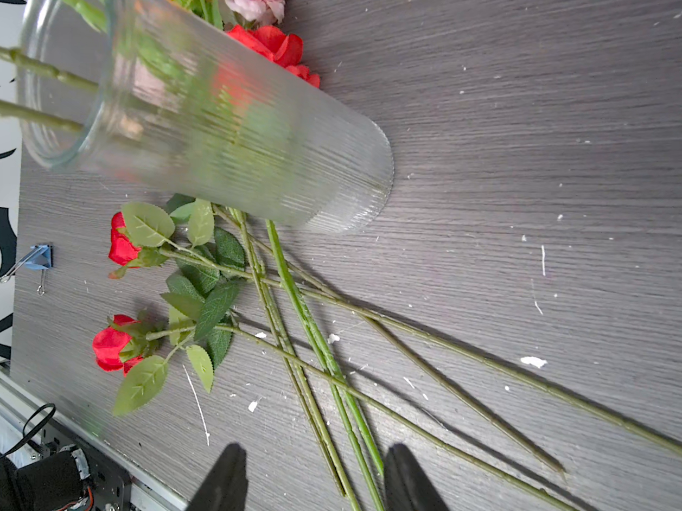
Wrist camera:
1. When handing tools across in bottom-to-top image order, which of the red rose at (281,47) or the green stem at (320,347) passes over first?
The green stem.
2. Turn the image upside down: which of the red rose at (281,47) or the green stem at (320,347) would now appear lower?
The red rose.
